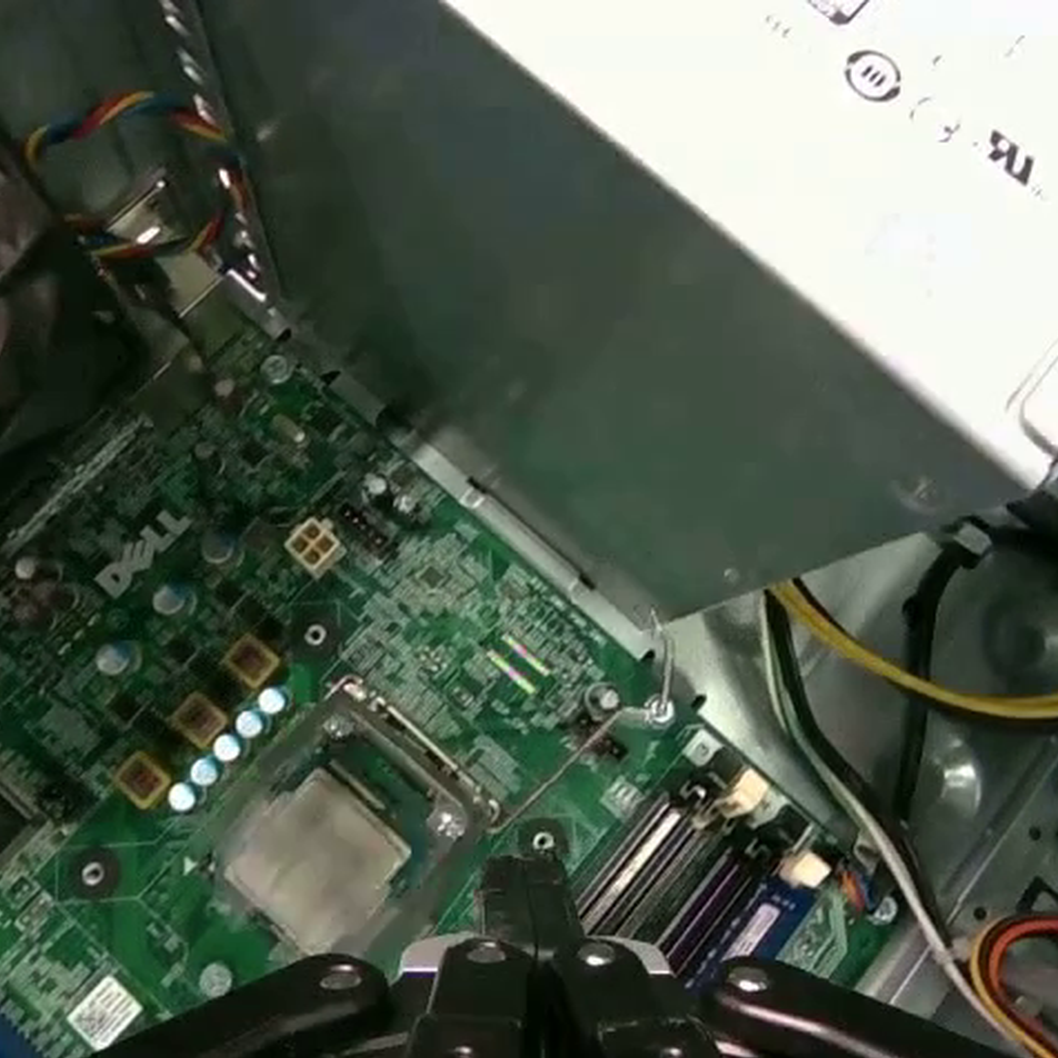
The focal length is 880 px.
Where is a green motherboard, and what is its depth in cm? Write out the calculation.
Location: (230, 556)
Edge pixels: (1, 1015), (463, 509)
Size in the image = √((463 - 1)² + (1015 - 509)²) = 685 px
Actual size ≈ 16.0 cm
Depth = focal length × actual size / size in the image = 880 × 16.0 / 685 = 20.6 cm
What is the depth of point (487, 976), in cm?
10.1
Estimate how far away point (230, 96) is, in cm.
15.4
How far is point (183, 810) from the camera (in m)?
0.208
